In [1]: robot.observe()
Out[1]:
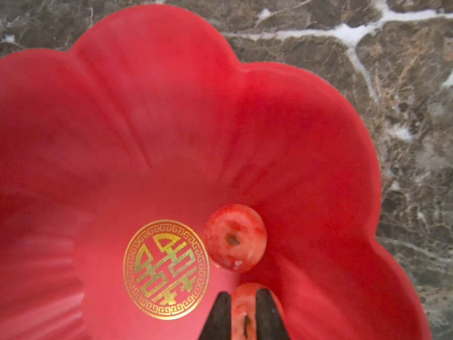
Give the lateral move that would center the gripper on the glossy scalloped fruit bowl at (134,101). left: 66mm
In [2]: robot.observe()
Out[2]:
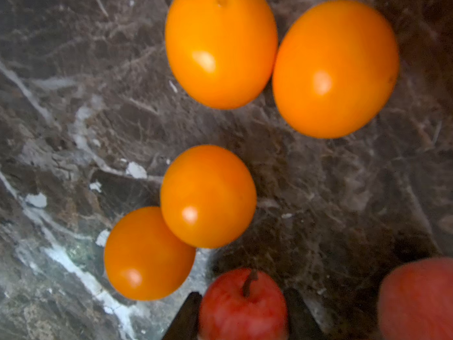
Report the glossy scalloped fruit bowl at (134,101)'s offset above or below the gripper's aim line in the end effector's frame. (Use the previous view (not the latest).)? up: 67mm
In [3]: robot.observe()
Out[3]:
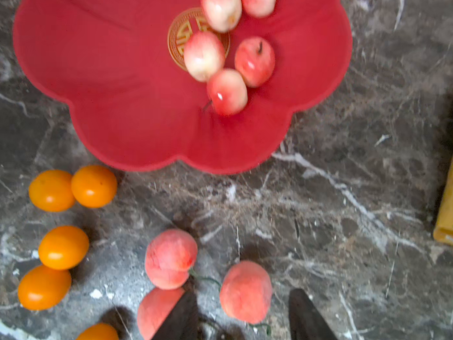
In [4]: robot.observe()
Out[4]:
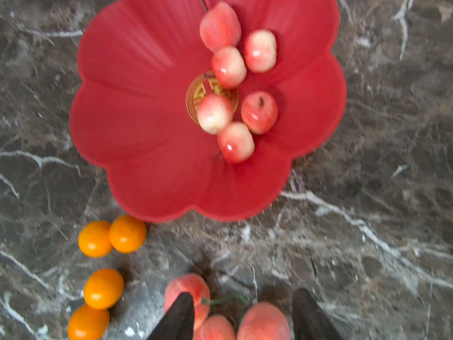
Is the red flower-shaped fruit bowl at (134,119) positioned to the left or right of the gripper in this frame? left
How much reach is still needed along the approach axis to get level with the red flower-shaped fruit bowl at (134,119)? roughly 175mm
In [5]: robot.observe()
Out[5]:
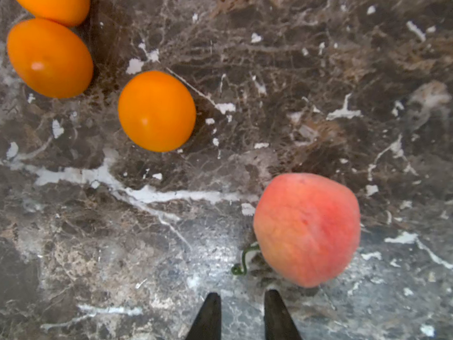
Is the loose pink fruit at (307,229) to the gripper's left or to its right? right
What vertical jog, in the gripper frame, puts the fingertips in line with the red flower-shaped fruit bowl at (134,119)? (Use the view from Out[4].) up: 35mm
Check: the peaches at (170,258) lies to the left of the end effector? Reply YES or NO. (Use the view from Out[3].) YES
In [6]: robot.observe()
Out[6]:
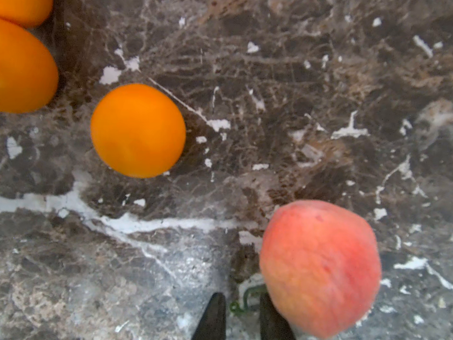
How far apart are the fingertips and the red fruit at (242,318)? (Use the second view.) roughly 23mm
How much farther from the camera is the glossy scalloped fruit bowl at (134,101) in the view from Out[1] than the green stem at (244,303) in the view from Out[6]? 23mm
